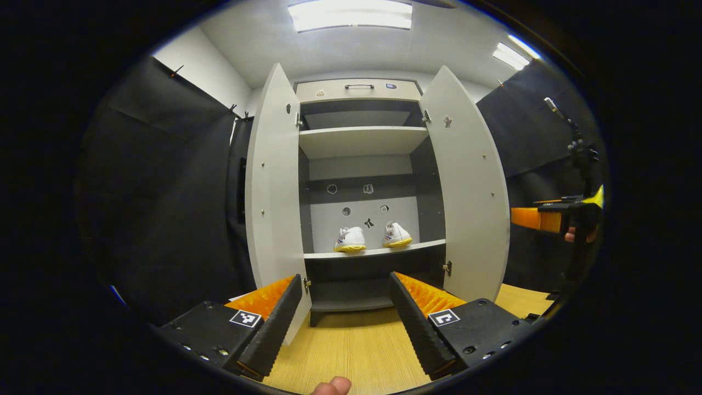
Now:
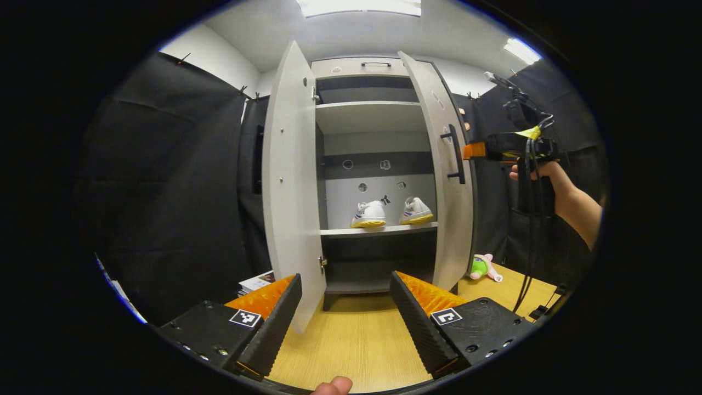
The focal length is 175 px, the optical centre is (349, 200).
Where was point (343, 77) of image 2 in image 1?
[326, 101]
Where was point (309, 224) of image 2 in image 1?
[293, 248]
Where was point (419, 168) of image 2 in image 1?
[401, 191]
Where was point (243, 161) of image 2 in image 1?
[231, 181]
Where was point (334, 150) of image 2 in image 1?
[319, 175]
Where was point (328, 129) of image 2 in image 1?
[312, 154]
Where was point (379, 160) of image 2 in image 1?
[363, 184]
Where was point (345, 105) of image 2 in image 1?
[327, 131]
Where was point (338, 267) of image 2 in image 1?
[323, 288]
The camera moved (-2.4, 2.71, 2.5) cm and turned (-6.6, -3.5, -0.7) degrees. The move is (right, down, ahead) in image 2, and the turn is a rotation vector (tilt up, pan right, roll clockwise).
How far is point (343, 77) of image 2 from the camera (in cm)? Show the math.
In image 1: (326, 101)
Lens distortion: too large to triangulate
Estimated depth ~ 51.3 cm
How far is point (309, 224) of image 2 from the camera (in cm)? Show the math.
In image 1: (293, 248)
Lens distortion: too large to triangulate
Estimated depth ~ 44.3 cm
